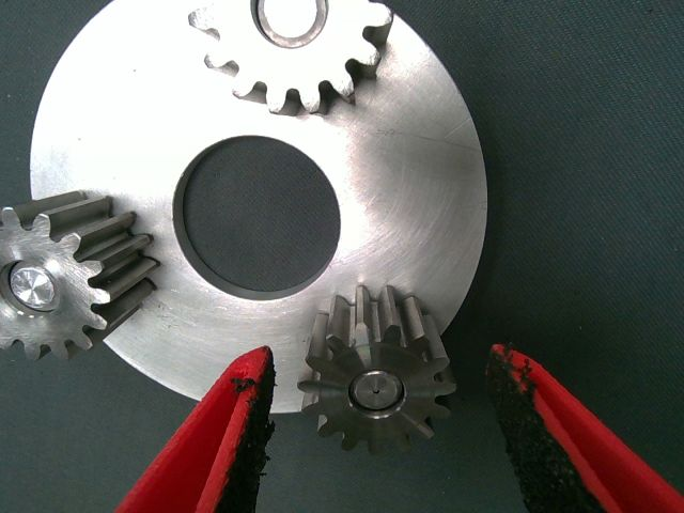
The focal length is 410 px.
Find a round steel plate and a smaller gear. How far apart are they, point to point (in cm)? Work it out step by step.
Round steel plate: pixel (134, 106), depth ≈ 11.4 cm
Smaller gear: pixel (378, 373), depth ≈ 10.3 cm
Offset across the image ≈ 9.8 cm
Depth offset = 11.4 - 10.3 = 1.1 cm
Straight-line distance = √(offset across the image² + depth offset²) = √(9.8² + 1.1²) = 9.9 cm
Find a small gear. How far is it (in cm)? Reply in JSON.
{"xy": [75, 269], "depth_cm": 10.1}
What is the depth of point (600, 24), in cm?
11.5
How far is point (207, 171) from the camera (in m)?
0.125
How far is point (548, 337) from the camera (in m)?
0.141
